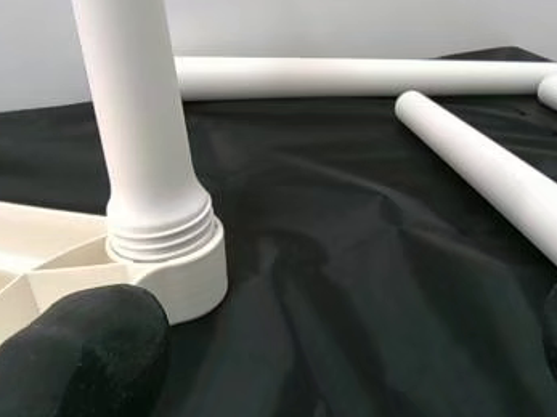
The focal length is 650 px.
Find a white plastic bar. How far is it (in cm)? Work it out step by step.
Position in the image: (159, 207)
Opposite edges: (87, 72), (173, 57)
Size in pixels = sqrt((173 - 87)^2 + (72 - 57)^2) = 87 px
Physical size ≈ 3.4 cm
Depth = focal length * physical size / size in pixels = 650 * 3.4 / 87 = 25.4 cm
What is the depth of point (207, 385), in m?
0.257
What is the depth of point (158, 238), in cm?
26.9
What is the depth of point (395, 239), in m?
0.350
